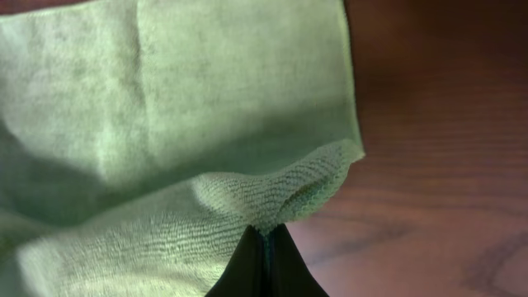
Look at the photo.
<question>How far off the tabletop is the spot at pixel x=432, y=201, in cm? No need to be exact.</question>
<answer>0</answer>
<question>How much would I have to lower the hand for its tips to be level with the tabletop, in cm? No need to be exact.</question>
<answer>10</answer>
